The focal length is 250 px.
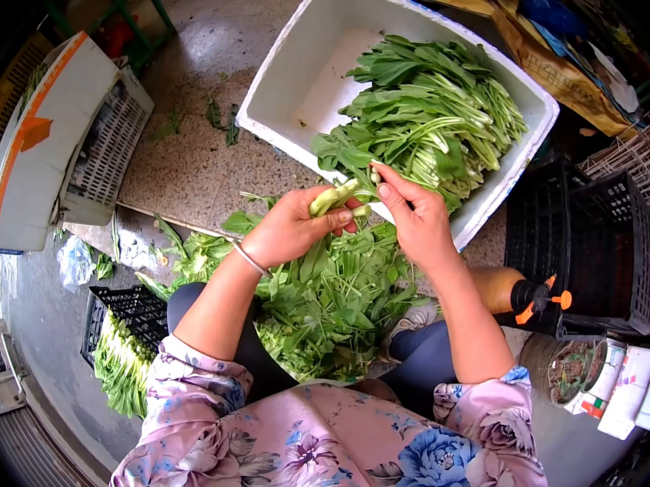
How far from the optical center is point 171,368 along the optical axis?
22.0cm

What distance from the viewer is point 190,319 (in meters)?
0.247

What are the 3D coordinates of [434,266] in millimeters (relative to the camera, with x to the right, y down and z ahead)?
(112, 23, 238)

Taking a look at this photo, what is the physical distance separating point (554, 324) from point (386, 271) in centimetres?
46.3

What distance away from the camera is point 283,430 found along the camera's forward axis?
0.709 ft

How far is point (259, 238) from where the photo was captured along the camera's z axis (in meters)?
0.246

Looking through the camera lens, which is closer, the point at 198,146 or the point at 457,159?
the point at 457,159

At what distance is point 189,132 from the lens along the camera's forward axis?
0.693 m

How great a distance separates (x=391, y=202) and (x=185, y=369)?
11.64 inches

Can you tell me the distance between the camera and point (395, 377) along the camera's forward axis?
1.302 ft

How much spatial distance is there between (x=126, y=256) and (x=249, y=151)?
0.666 m

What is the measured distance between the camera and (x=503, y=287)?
430 millimetres

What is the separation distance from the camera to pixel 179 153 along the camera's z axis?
686mm

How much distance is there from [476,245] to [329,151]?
521 mm

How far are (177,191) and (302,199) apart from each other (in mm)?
612

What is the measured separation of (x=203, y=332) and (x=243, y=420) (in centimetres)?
11.1

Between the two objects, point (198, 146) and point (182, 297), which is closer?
point (182, 297)

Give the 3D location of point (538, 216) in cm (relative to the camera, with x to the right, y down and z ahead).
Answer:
(61.3, -8.8, 52.3)

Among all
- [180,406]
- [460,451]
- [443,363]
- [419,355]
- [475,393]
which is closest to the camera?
[460,451]

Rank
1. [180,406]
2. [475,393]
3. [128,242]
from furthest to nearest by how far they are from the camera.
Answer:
[128,242], [475,393], [180,406]

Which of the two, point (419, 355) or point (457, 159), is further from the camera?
point (419, 355)

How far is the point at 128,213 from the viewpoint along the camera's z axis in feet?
2.642

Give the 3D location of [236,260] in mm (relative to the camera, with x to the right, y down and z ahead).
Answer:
(-90, 17, 245)
